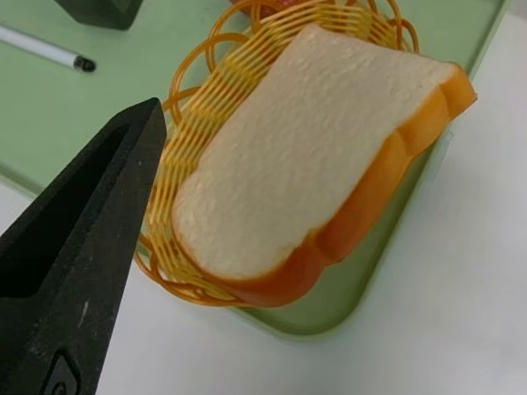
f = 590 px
(1) Where along the depth axis is the small yellow wicker dish, counting from the camera (cm)?
Solution: 31.7 cm
(2) Tell me how wide the bread slice is. (in cm)
Solution: 12.8 cm
(3) Tell me the distance from the viewpoint to the bread slice. (in cm)
Solution: 26.2 cm
(4) I need the actual distance from the small yellow wicker dish near (362, 14) to the bread slice near (354, 103), not the on-screen one. (in cm)
Solution: 7.5 cm
